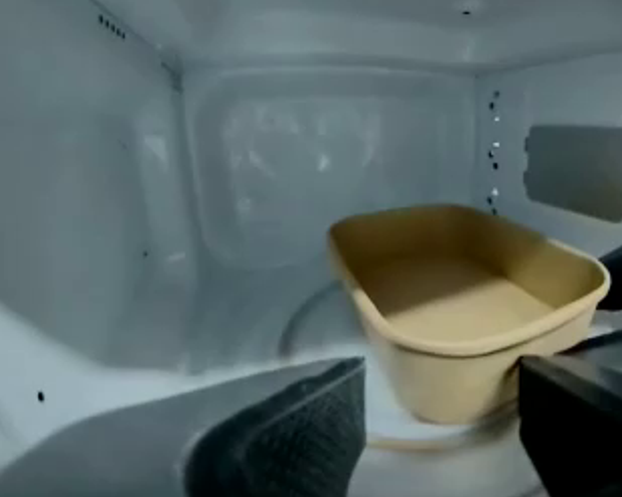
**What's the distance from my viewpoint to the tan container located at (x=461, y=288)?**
0.157 meters

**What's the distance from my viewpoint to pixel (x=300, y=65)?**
0.243 meters

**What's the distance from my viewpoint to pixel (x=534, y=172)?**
0.208 meters

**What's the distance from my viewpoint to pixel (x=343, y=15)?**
0.176 meters

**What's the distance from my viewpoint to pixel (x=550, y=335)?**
0.071 meters

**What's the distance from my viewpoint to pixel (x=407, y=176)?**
0.305 meters

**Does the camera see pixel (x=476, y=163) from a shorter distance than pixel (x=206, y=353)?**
No

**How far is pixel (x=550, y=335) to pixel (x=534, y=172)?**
0.206 meters

